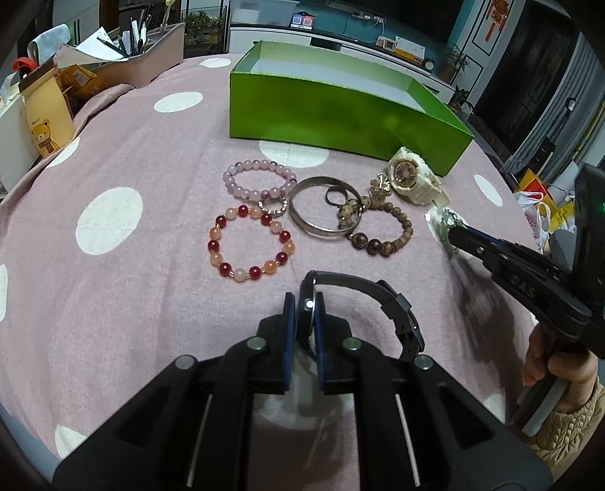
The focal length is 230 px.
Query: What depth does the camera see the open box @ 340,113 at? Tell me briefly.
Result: The open box @ 340,113 lies at roughly 197 millimetres from the camera.
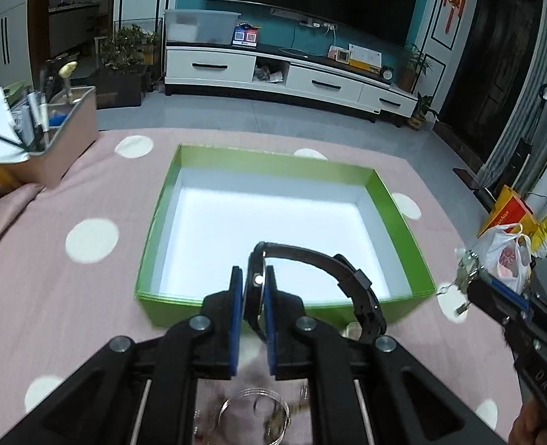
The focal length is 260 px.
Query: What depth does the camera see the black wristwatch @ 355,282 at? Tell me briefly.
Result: The black wristwatch @ 355,282 lies at roughly 118 millimetres from the camera.
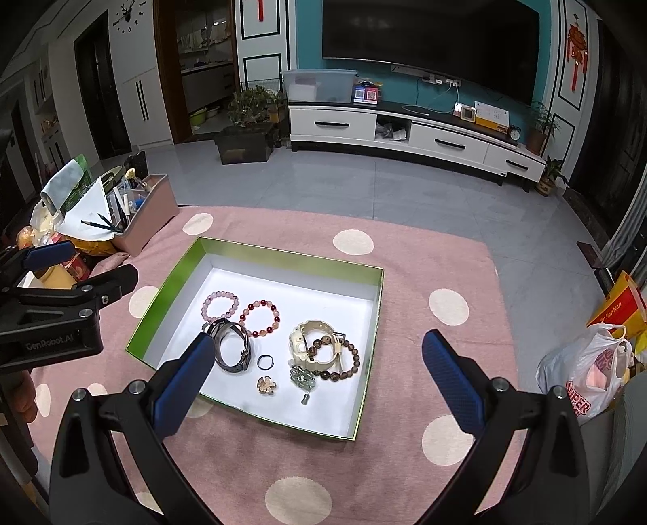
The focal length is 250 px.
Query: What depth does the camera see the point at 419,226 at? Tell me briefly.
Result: The point at 419,226 lies at roughly 1183 millimetres from the camera.
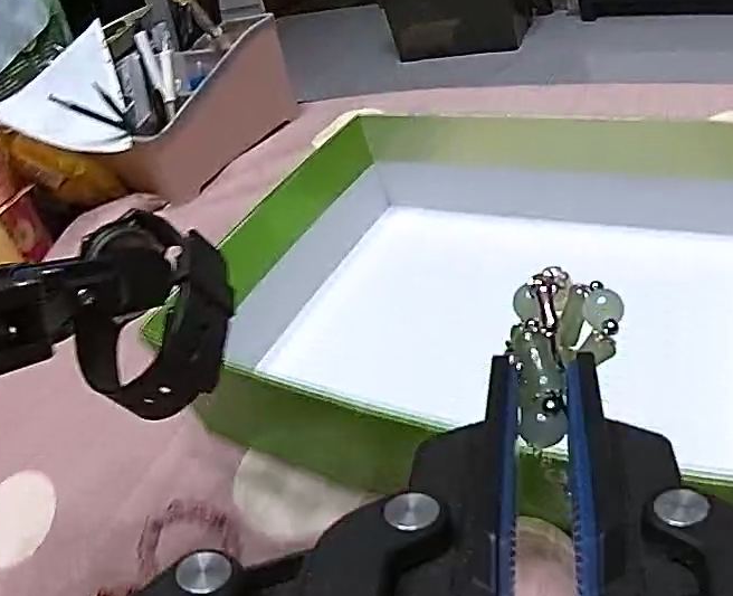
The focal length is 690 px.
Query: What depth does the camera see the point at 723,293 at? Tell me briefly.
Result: The point at 723,293 lies at roughly 312 millimetres from the camera.
